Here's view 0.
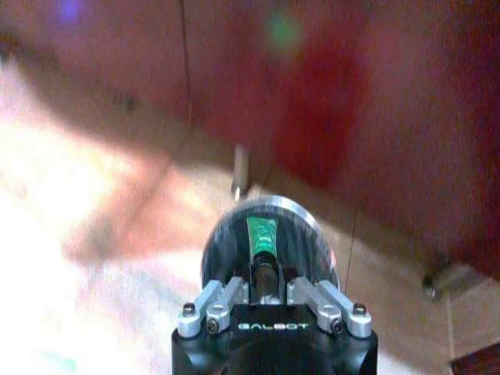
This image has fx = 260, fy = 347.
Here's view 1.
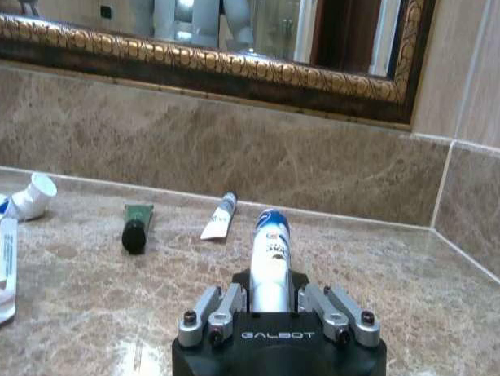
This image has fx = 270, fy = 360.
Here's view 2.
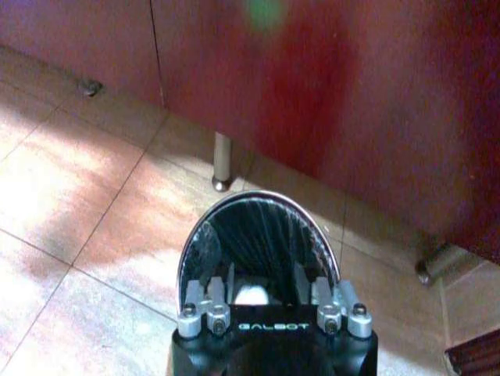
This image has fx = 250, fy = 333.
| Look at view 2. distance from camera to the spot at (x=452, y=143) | 41.3 cm. |
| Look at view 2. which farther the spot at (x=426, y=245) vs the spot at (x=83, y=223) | The spot at (x=426, y=245). |
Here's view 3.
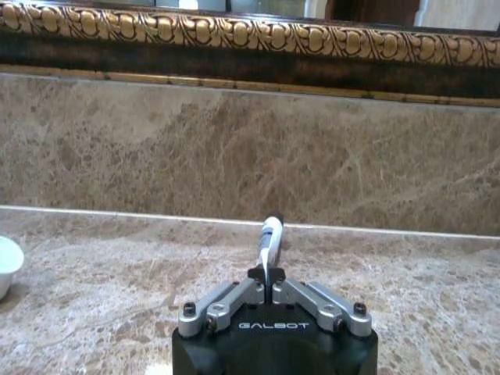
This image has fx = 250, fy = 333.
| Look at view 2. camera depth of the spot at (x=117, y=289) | 58.2 cm. |
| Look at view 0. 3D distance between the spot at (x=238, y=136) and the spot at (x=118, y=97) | 60.7 cm. |
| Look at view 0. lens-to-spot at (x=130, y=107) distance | 95.8 cm. |
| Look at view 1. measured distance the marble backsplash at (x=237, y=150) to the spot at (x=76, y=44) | 26.8 cm. |
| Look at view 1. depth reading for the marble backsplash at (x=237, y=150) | 44.3 cm. |
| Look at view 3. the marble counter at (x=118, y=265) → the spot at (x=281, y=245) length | 16.9 cm. |
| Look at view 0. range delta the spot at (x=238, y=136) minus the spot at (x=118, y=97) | -34.4 cm. |
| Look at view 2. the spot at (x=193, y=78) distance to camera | 51.7 cm. |
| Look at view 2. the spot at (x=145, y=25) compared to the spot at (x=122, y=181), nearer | The spot at (x=145, y=25). |
